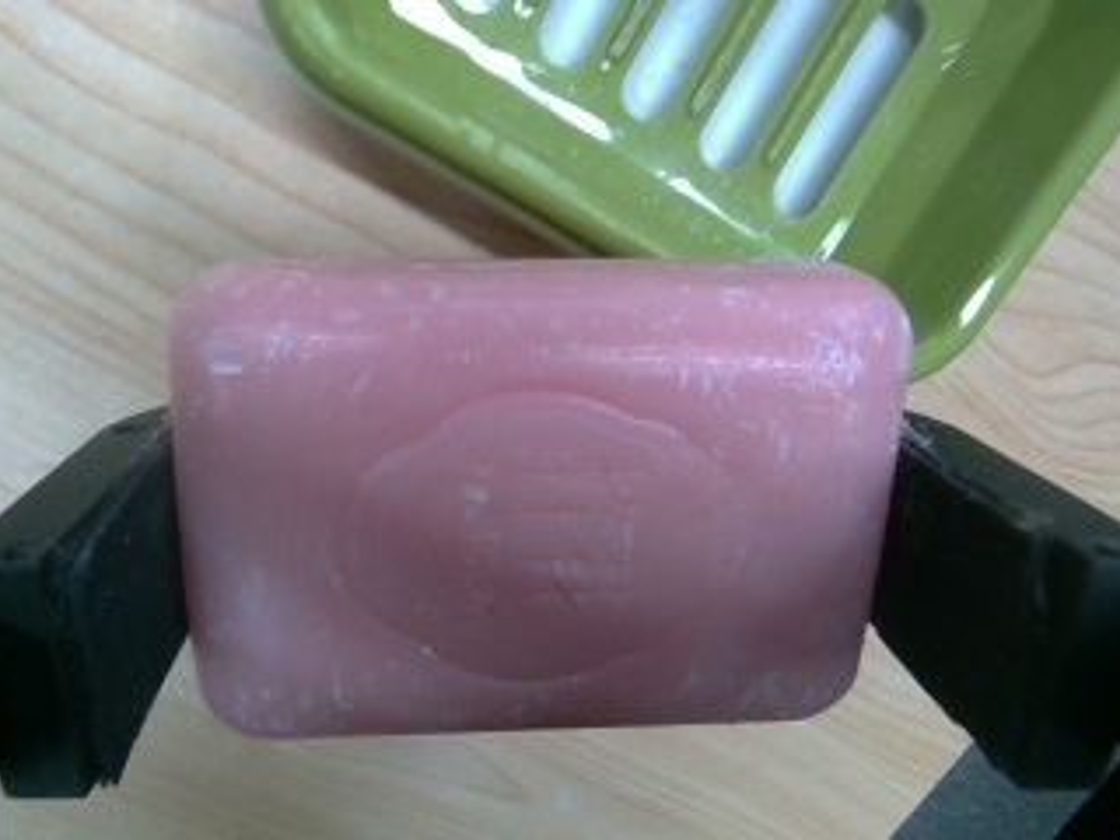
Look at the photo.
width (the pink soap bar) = 4.6 centimeters
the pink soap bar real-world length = 6.8 centimeters
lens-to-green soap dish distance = 13.2 centimeters
